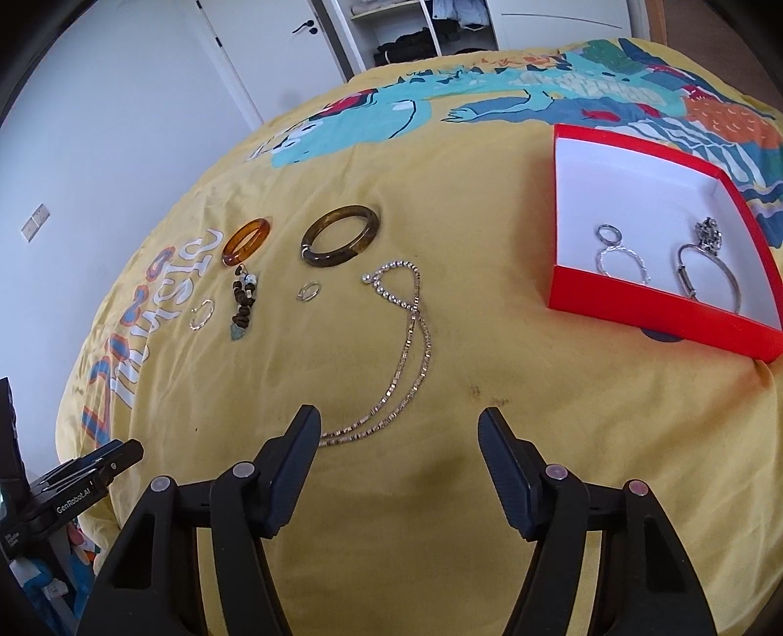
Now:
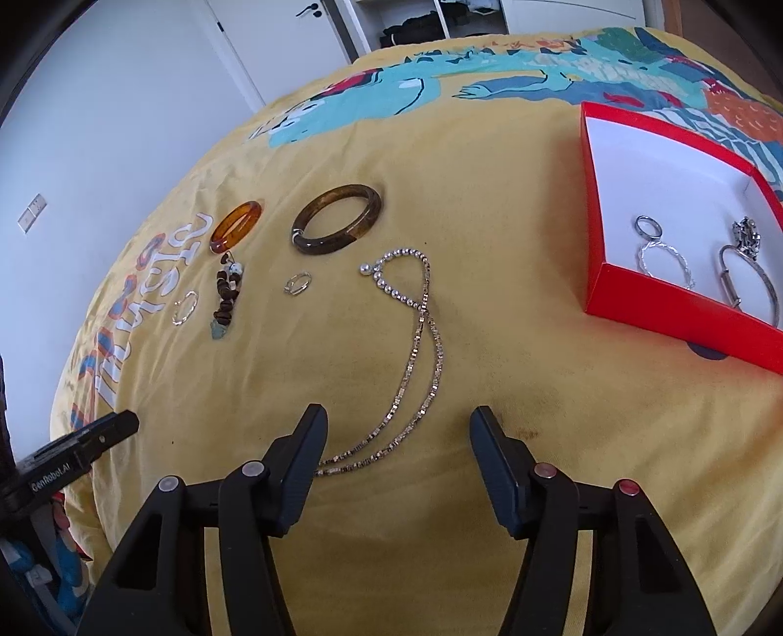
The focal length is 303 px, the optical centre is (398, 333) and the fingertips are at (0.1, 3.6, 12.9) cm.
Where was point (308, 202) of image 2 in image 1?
[314, 221]
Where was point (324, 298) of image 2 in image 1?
[332, 302]
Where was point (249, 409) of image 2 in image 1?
[268, 395]
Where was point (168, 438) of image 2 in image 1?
[191, 426]
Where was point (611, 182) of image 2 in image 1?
[575, 197]
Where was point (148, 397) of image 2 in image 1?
[169, 393]
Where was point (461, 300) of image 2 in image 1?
[445, 300]
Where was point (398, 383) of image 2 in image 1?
[395, 367]
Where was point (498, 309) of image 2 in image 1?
[475, 307]
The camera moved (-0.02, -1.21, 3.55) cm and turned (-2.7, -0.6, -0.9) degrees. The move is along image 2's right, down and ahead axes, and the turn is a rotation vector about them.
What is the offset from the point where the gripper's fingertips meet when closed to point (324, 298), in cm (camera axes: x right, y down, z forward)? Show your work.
Match in image 1: (332, 302)
Lens distortion: small
Corrected for the turn = (332, 302) rotated by (2.7, 0.6, 0.9) degrees = (336, 287)
Shift in x = 336 - 324 = 12 px
Pixels from centre = 336 - 398 = -62 px
Depth = (focal length * move right - pixels from centre * move ahead) / shift = (303 * (-0.02) - (-62) * 3.55) / 12 = (-6.06 - (-220.1)) / 12 = 214.04 / 12 = 17.8 cm
Right of the camera: about -4.5 cm
Down from the camera: about -2.2 cm
Offset = (right, down, depth) - fingertips = (-4.5, -2.2, 17.8) - (0.1, 3.6, 12.9) = (-4.6, -5.8, 4.9) cm
Would closing now pinch that exact spot? no
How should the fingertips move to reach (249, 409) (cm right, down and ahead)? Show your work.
Match in image 1: (268, 395)
Lens distortion: too large to triangulate
Depth by eye: about 15.7 cm
Right of the camera: about -8.7 cm
Down from the camera: about 4.4 cm
Offset = (right, down, depth) - fingertips = (-8.7, 4.4, 15.7) - (0.1, 3.6, 12.9) = (-8.8, 0.8, 2.8) cm
Would closing now pinch that exact spot? no
